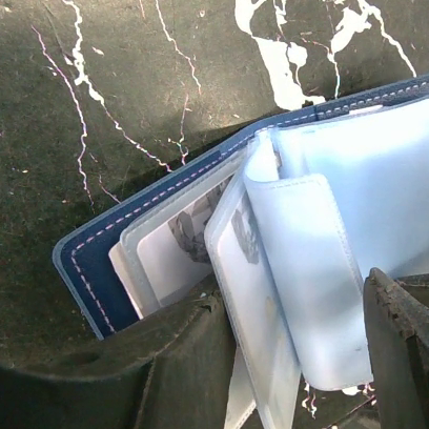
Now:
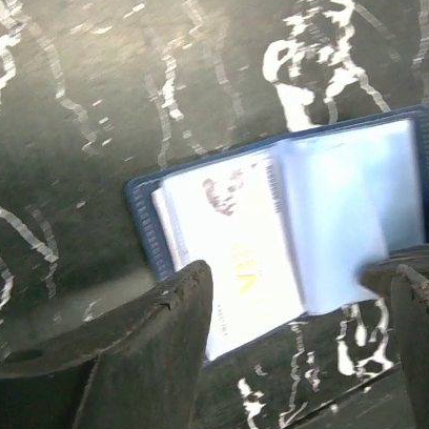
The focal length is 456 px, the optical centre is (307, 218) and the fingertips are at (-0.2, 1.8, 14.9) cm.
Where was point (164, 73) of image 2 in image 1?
[71, 27]
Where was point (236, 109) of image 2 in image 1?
[192, 82]
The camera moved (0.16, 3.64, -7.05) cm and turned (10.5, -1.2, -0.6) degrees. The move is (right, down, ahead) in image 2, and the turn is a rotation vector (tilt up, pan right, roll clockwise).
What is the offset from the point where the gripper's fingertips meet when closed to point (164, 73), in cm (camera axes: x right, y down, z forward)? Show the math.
Same point in image 1: (71, 27)
Lens distortion: small
Corrected for the turn = (71, 27) rotated by (-10.5, 1.2, 0.6) degrees = (97, 118)
Parallax in x = 97 − 164 = -67 px
Pixels from centre = 97 − 307 = -210 px
Depth = (focal length × move right − pixels from centre × move ahead) ÷ parallax = (456 × 0.16 − (-210) × (-7.05)) ÷ (-67) = (72.96 − 1480.5) ÷ (-67) = -1407.54 ÷ (-67) = 21.0 cm
Right of the camera = (x − centre x) × depth ÷ focal length = (164 − 307) × 21.0 ÷ 456 = -6.6 cm
Down from the camera = (y − centre y) × depth ÷ focal length = (73 − 218) × 21.0 ÷ 456 = -6.7 cm
From the fingertips = (right, down, depth) − fingertips = (-6.6, -6.7, 21.0) − (-0.2, 1.8, 14.9) = (-6.4, -8.5, 6.1) cm
Would the fingertips close on that exact spot? no
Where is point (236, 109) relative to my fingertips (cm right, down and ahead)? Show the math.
Same point in image 1: (192, 82)
Lens distortion: small
Corrected for the turn = (192, 82) rotated by (-10.5, 1.2, 0.6) degrees = (207, 169)
Parallax in y = 169 − 109 = 60 px
Pixels from centre = 169 − 218 = -49 px
Depth = (focal length × move down − pixels from centre × move ahead) ÷ parallax = (456 × 3.64 − (-49) × (-7.05)) ÷ 60 = (1659.84 − 345.45) ÷ 60 = 1314.39 ÷ 60 = 21.9 cm
Right of the camera = (x − centre x) × depth ÷ focal length = (236 − 307) × 21.9 ÷ 456 = -3.4 cm
Down from the camera = (y − centre y) × depth ÷ focal length = (109 − 218) × 21.9 ÷ 456 = -5.2 cm
From the fingertips = (right, down, depth) − fingertips = (-3.4, -5.2, 21.9) − (-0.2, 1.8, 14.9) = (-3.2, -7.0, 7.0) cm
Would the fingertips close on that exact spot? no
